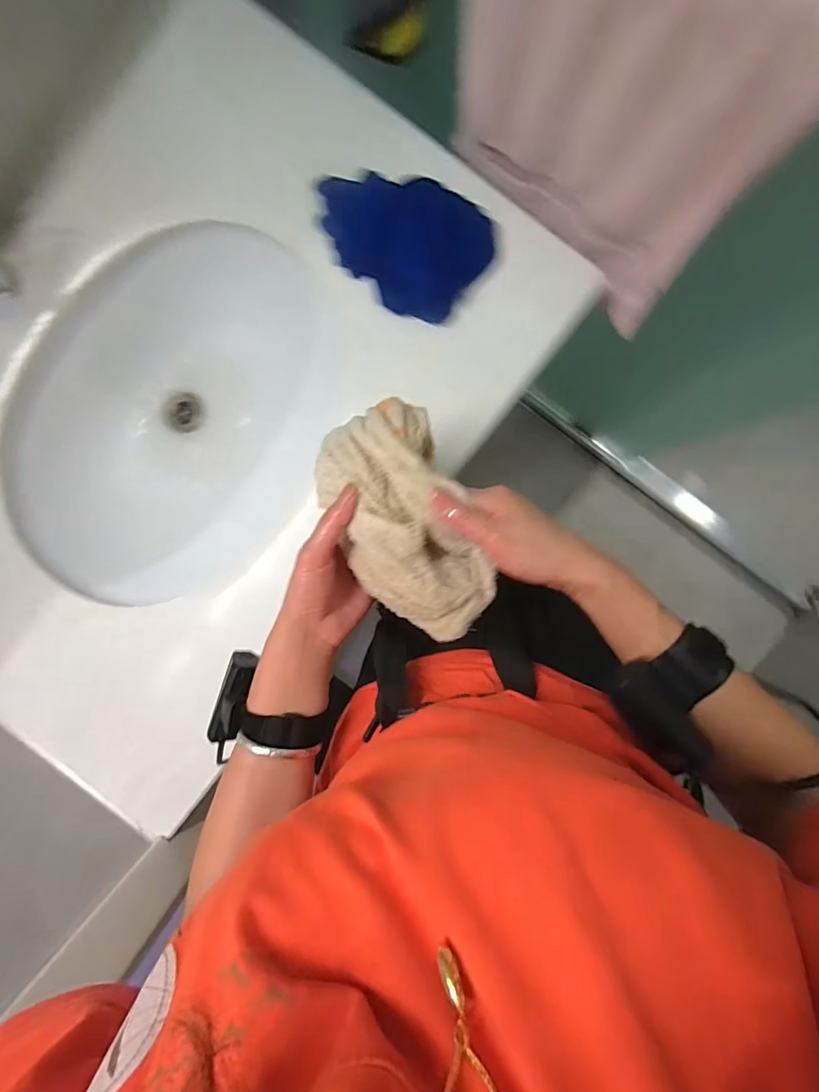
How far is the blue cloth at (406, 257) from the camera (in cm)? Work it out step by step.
Opposite edges: (320, 225), (494, 226)
Actual span ≈ 18.9 cm
Span in pixels = √((494 − 320)² + (226 − 225)²) = 174 px
Focal length ≈ 480 px
Depth = focal length × actual span ÷ span in pixels = 480 × 18.9 ÷ 174 = 52.1 cm
